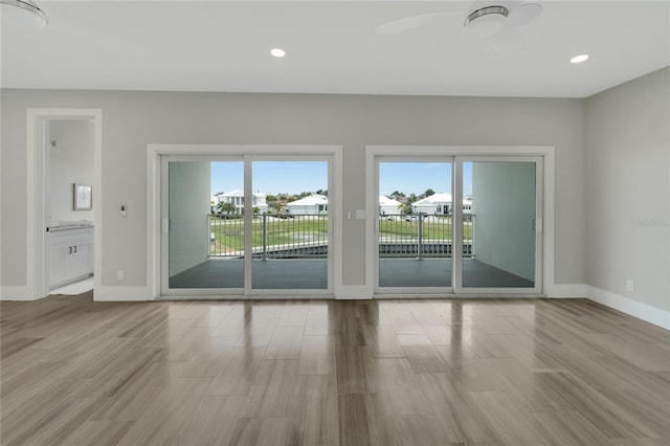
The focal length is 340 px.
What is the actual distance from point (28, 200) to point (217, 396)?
429 centimetres

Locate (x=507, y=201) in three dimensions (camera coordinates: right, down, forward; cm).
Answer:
(252, -31, 496)

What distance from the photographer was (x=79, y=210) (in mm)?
6113

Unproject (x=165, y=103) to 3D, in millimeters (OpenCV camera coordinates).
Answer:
(-2290, -1624, 4590)

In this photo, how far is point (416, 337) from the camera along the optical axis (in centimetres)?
329

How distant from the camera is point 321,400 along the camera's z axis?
2.22 m

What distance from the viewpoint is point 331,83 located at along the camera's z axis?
13.9 feet

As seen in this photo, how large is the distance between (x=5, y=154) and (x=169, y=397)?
455 centimetres

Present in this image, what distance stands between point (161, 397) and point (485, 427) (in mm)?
2030

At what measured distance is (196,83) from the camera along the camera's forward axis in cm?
426

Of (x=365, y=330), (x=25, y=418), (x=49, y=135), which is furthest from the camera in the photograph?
(x=49, y=135)

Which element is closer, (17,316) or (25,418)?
(25,418)

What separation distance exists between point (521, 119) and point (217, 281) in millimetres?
4880

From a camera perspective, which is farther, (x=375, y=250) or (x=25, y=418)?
(x=375, y=250)

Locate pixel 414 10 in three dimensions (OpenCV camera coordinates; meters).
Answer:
(0.63, -1.69, 2.71)

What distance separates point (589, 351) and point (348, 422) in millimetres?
2389

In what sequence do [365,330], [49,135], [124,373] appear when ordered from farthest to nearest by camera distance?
[49,135] → [365,330] → [124,373]

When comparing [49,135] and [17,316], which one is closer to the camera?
[17,316]

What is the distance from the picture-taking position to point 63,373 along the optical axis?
8.46 feet

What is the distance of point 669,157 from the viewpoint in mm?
3615

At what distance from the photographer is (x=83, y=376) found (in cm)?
253

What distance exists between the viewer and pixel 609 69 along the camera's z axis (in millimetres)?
3760

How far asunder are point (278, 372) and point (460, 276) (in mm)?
3187
